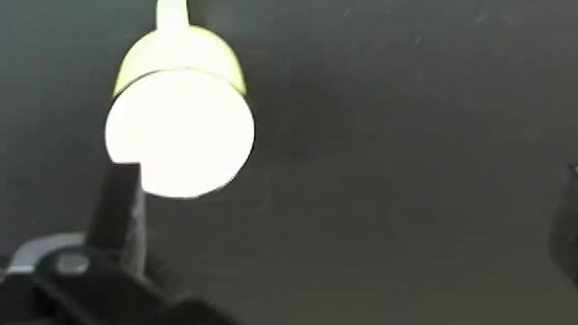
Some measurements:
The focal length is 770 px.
Q: Next: the point at [56, 46] or the point at [567, 122], which is closer to the camera?
A: The point at [56, 46].
Q: Depth reading at the point at [327, 255] in meters?
A: 0.650 metres.
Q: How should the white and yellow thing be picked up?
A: Line up the gripper's fingers with its narrow yellow part and close them gently so it doesn't slip.
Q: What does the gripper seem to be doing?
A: Reaching for a round object
Q: Depth reading at the point at [330, 204] in meters?
A: 0.624 metres.
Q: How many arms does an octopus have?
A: An octopus has eight arms.
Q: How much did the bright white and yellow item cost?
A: I can't tell its price from the photo.
